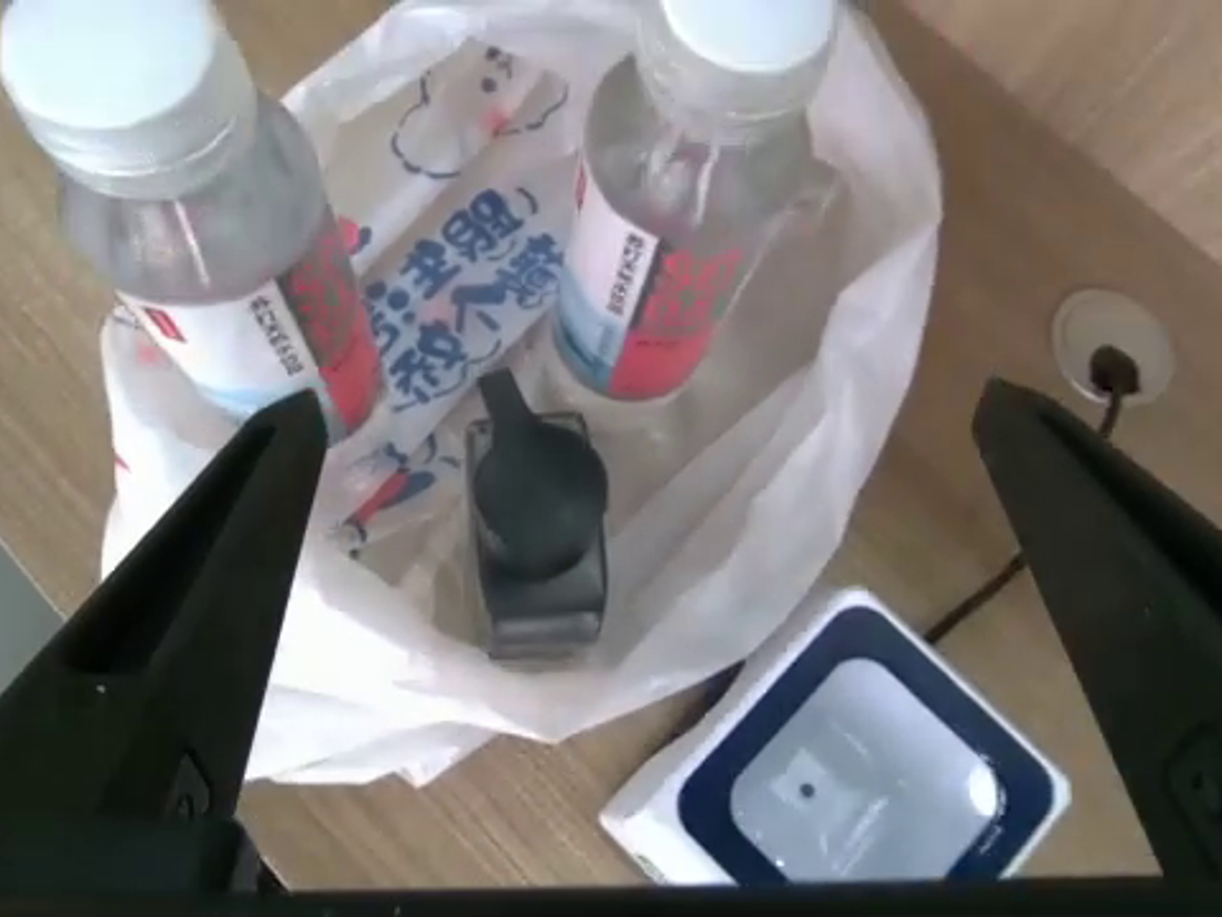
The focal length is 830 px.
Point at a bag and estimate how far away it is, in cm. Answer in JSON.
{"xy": [444, 126], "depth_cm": 33.5}
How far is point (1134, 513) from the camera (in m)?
0.097
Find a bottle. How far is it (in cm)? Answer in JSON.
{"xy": [253, 340], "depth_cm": 19.4}
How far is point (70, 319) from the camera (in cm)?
29.9
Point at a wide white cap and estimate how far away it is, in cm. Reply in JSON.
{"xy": [744, 42], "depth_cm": 16.0}
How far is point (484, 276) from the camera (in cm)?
34.7
